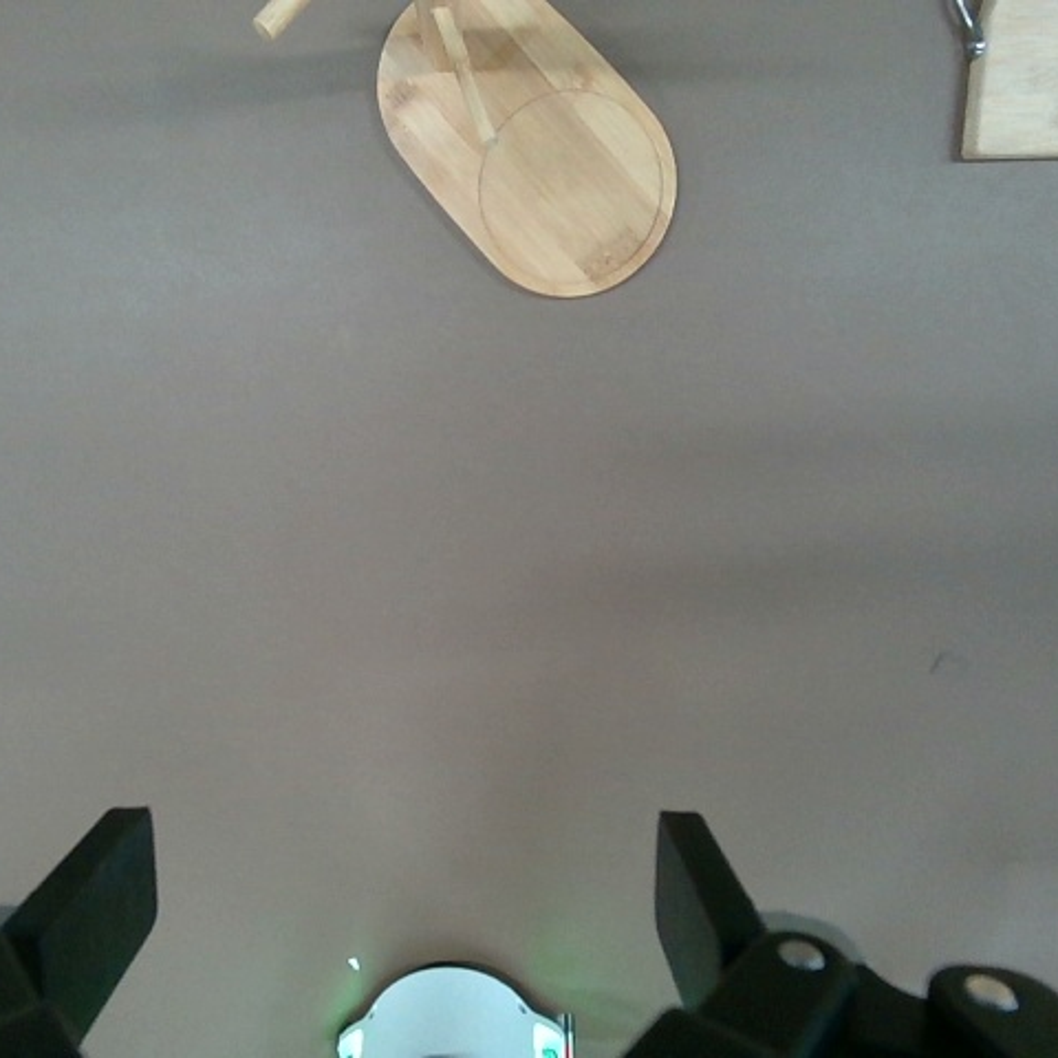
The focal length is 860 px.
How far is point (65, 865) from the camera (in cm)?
12.9
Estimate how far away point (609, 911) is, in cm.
69.1
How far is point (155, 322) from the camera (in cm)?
59.0
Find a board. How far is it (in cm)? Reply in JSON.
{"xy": [567, 199], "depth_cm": 55.7}
